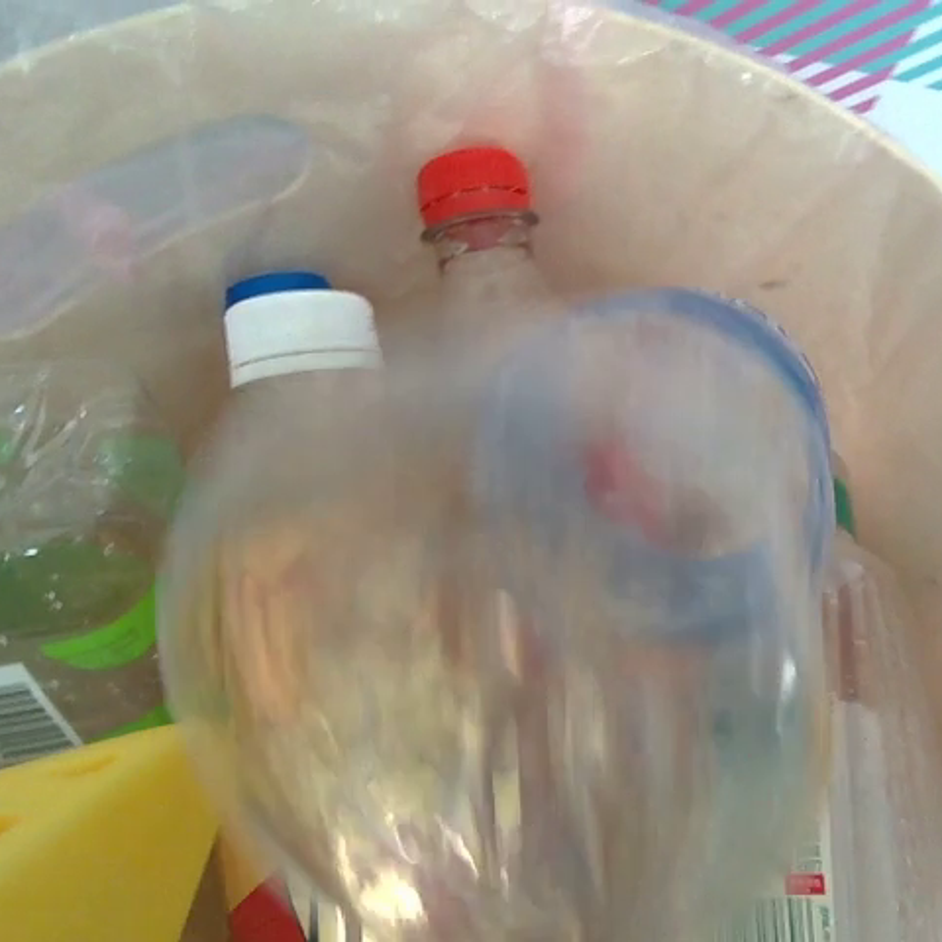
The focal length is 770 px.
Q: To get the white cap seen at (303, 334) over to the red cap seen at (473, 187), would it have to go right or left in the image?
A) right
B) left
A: A
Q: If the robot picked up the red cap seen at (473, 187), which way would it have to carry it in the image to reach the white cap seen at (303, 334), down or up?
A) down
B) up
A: A
